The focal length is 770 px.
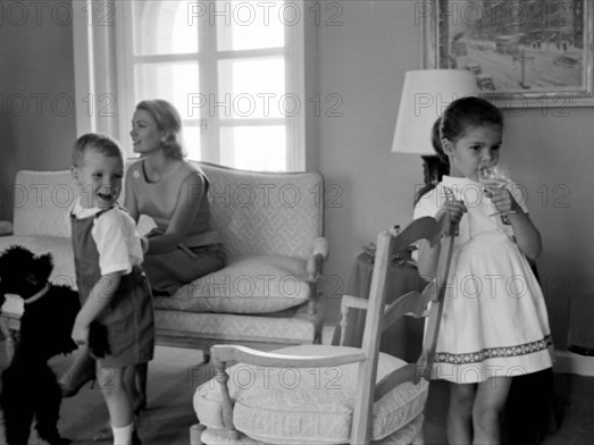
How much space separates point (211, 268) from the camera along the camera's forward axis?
3556 mm

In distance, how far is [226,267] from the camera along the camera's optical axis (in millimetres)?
3618

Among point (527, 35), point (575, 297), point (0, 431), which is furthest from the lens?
point (527, 35)

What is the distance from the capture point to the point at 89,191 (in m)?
2.69

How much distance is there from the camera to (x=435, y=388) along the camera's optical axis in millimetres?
3672

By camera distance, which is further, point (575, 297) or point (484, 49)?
point (484, 49)

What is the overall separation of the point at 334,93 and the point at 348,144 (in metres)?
0.29

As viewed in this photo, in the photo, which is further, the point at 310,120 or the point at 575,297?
the point at 310,120

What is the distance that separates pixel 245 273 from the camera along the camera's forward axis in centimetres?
348

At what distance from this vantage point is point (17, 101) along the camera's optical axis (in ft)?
16.9

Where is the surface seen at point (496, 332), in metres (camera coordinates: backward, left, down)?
(-2.36, -0.61, 0.34)

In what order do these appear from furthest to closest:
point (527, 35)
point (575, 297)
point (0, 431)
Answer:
point (527, 35) > point (0, 431) > point (575, 297)

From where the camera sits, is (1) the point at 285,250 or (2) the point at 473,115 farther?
(1) the point at 285,250

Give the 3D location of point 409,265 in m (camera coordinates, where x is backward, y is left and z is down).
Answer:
(-2.91, -0.42, 0.16)

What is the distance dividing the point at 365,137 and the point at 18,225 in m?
2.12

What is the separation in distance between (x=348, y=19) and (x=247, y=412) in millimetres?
2740

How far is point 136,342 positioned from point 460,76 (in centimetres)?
187

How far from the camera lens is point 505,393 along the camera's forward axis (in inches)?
95.1

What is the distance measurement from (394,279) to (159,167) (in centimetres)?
141

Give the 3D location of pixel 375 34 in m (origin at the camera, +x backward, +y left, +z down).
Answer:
(-4.13, -0.42, -1.01)

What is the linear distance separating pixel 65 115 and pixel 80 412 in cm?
226

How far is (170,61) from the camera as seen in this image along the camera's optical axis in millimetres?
4701

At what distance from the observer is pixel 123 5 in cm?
474
